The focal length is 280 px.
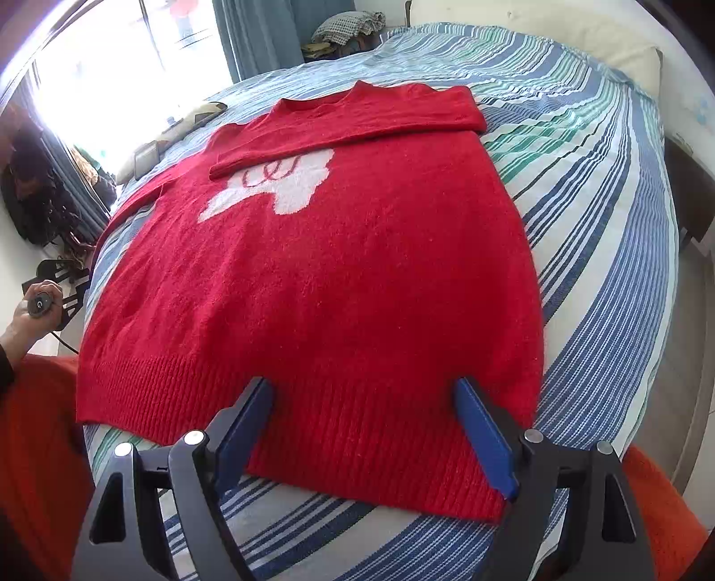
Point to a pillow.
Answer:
(558, 35)

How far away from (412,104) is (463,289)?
28.1 cm

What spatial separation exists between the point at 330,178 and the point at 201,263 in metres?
0.111

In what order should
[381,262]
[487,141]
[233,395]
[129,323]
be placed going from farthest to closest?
[487,141] > [129,323] > [381,262] > [233,395]

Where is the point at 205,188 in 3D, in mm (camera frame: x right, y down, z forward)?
(-165, -126, 238)

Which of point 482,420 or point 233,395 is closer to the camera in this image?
point 482,420

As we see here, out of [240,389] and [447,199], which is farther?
[447,199]

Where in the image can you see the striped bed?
[603,188]

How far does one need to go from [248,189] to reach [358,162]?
9.9 cm

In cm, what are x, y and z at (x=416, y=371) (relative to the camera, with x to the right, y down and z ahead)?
(2.1, 2.4, 9.9)

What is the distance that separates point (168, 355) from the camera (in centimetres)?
12.4

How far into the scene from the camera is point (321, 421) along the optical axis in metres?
0.095

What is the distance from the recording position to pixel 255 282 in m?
0.139

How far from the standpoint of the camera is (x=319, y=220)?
0.159 meters

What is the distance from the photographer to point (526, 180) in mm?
152

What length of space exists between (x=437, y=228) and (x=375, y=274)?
0.043 meters

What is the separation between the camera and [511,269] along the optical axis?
0.114m

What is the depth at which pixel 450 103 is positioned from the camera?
236mm

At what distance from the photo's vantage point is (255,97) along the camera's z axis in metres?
0.601

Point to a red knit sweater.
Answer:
(339, 267)
